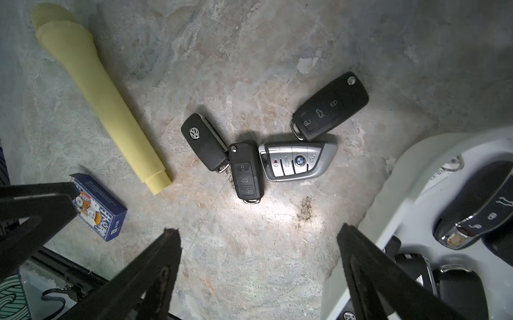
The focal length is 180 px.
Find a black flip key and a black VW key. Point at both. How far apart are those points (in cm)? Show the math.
Black flip key: at (330, 107), depth: about 16.3 cm
Black VW key: at (203, 142), depth: about 20.5 cm
Offset in the image plane: about 13.0 cm
Depth offset = 20.5 - 16.3 = 4.2 cm
Straight-line distance = sqrt(offset in the image plane^2 + depth offset^2) = sqrt(13.0^2 + 4.2^2) = 13.7 cm
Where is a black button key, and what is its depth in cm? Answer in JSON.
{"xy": [246, 171], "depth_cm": 19.8}
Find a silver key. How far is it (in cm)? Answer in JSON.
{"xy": [297, 160], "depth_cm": 18.3}
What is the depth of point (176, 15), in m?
0.210
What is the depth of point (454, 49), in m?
0.150
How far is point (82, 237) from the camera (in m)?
0.310
